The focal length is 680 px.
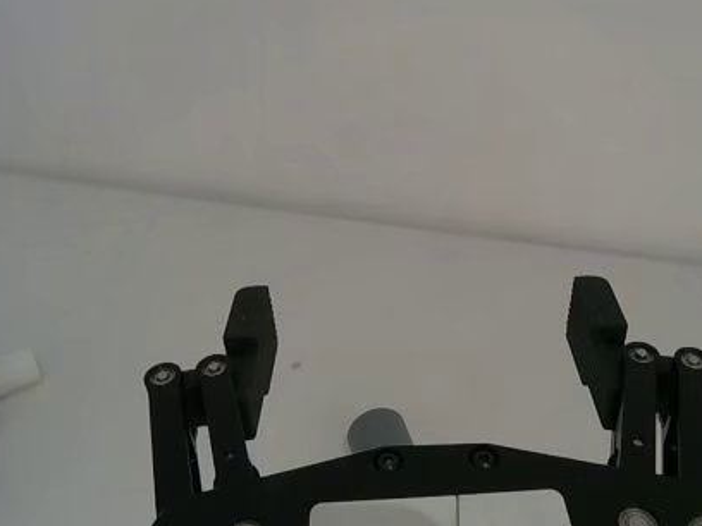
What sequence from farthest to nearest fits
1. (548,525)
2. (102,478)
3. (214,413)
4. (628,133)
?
(628,133) → (102,478) → (214,413) → (548,525)

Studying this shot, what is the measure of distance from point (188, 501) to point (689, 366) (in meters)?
0.105

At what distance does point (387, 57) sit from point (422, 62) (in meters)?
0.022

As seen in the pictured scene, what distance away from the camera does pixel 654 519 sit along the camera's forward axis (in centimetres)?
10.6

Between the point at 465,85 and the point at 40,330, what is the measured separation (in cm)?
29.1

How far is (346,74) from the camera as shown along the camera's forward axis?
0.440 m

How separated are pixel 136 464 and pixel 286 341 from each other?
0.102 meters

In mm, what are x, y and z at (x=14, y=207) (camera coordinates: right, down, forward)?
(-239, -40, 494)

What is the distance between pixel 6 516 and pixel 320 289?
0.198m

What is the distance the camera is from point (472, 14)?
1.304 feet

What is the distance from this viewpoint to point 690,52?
379 millimetres

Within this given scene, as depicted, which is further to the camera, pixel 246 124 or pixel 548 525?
pixel 246 124

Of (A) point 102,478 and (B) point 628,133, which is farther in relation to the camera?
(B) point 628,133

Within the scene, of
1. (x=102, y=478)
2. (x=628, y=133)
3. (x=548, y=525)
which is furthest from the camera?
(x=628, y=133)

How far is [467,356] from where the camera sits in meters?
0.373

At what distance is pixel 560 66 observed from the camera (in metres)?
0.403

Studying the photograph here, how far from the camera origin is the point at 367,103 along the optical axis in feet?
1.473

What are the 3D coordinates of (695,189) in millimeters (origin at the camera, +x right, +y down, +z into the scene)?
(226, -48, 426)

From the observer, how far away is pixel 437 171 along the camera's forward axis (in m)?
0.464

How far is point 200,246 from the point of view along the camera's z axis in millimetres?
456

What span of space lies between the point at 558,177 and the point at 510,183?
32 millimetres

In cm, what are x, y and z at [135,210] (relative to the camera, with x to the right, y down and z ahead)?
(-15.3, -3.8, 49.1)
